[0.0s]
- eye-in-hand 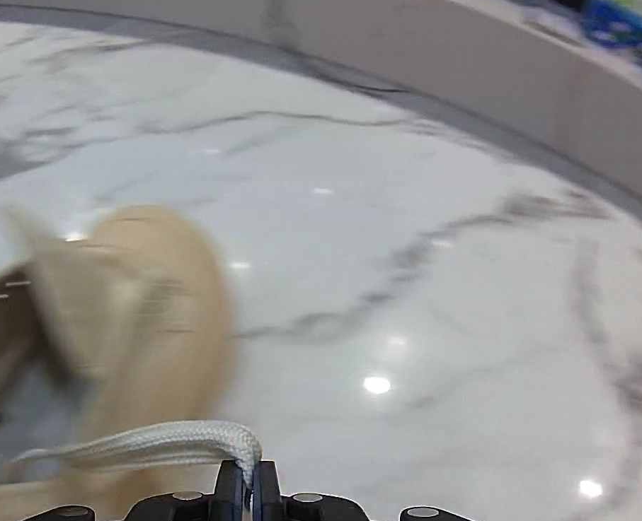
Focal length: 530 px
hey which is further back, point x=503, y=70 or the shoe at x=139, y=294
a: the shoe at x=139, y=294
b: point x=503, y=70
b

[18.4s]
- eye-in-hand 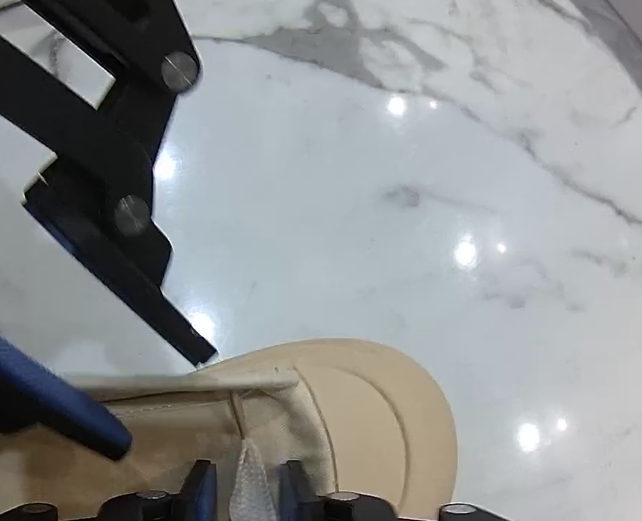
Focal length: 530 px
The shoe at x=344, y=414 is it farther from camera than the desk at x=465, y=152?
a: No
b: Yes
a

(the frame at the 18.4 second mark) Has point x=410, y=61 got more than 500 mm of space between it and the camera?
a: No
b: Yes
a

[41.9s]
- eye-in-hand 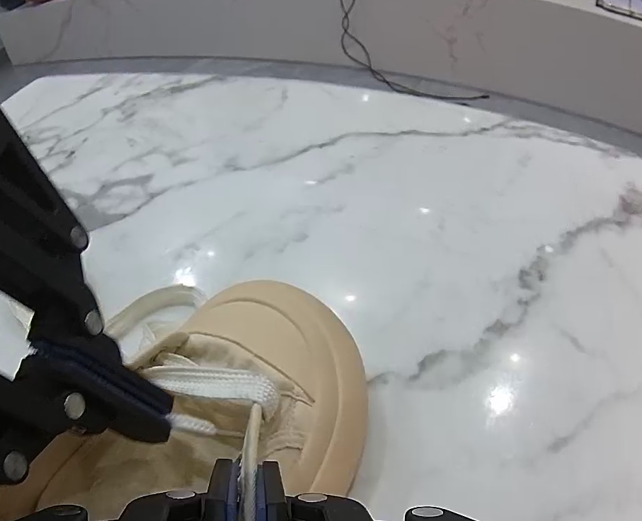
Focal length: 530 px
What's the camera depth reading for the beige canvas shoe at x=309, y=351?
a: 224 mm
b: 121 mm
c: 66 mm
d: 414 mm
a

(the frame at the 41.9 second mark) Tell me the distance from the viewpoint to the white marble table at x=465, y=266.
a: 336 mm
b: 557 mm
a

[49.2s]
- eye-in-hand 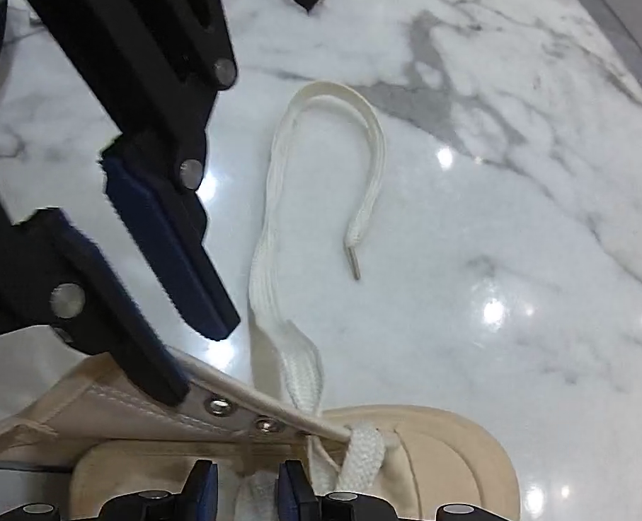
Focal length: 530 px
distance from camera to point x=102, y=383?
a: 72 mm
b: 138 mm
b

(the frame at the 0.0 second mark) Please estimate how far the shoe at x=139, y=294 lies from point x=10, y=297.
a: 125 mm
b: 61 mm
b

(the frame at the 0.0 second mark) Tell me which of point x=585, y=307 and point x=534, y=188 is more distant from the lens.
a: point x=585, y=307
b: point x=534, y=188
b

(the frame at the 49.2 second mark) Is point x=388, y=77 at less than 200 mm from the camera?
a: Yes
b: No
b

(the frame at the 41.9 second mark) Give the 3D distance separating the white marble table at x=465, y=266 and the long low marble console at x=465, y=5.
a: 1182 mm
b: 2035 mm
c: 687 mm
a

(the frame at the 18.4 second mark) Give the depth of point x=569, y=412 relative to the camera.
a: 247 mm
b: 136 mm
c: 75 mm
a

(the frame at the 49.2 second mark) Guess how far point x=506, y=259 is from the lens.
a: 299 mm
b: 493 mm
a

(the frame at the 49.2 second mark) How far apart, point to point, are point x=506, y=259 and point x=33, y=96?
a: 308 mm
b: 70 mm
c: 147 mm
a

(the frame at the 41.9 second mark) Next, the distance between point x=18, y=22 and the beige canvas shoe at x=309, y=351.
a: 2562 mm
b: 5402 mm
a

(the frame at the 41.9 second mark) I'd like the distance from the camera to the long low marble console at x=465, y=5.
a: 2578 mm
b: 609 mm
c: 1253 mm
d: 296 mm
c

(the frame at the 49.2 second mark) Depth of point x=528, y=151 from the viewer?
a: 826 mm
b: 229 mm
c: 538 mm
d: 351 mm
d

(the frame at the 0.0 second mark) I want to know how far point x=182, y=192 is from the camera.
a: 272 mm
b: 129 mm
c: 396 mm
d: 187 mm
c

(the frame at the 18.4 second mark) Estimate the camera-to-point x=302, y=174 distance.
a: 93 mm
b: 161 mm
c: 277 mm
c

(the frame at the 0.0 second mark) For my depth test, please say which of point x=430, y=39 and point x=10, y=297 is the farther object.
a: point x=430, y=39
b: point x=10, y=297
a

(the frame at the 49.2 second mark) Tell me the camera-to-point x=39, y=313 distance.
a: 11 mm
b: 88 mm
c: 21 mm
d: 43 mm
b

